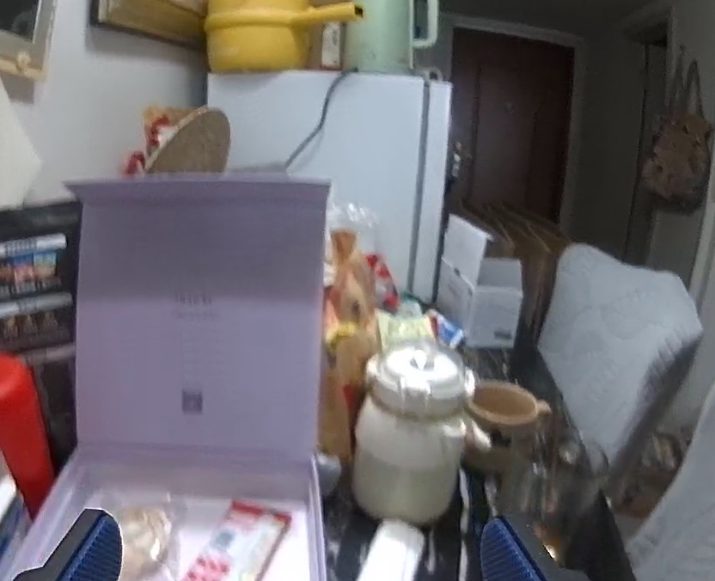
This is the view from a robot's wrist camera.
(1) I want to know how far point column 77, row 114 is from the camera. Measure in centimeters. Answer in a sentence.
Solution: The camera is 73.1cm from point column 77, row 114.
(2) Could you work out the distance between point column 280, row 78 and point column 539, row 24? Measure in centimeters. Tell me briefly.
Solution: Best guess: 310.0cm.
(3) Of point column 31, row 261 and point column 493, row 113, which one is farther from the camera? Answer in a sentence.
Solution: Point column 493, row 113 is the more distant one.
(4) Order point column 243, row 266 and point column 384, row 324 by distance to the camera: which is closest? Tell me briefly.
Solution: Point column 243, row 266, by the look of it.
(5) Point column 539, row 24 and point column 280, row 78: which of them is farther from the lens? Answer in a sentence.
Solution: Point column 539, row 24 is the more distant one.
